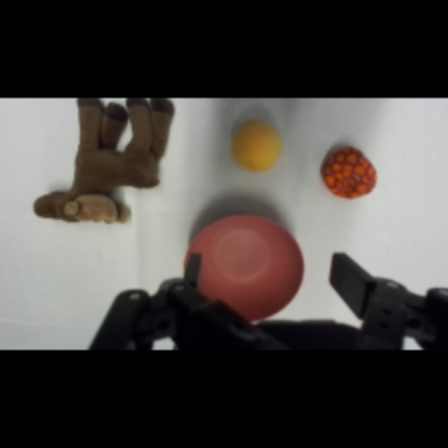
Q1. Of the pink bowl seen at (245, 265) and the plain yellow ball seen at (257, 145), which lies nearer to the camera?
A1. the plain yellow ball

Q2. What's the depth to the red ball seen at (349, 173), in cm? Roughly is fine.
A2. 32 cm

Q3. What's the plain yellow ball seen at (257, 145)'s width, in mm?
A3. 64 mm

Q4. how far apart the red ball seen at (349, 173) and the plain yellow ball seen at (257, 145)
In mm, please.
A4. 130 mm

